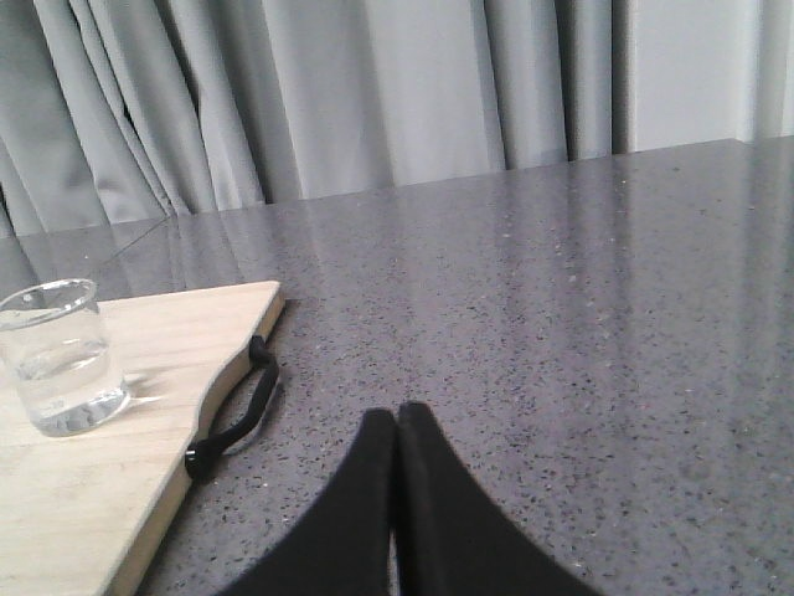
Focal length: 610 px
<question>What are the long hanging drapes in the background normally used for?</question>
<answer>Curtains are normally used to cover a window or block out light.</answer>
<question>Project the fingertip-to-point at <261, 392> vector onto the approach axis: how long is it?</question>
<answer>Around 17.0 cm.</answer>
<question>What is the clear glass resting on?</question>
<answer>a light wooden board</answer>
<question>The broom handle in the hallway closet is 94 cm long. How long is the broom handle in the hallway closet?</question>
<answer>94 cm</answer>
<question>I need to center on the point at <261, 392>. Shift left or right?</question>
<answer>Left.</answer>
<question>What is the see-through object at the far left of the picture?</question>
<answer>a drinking glass</answer>
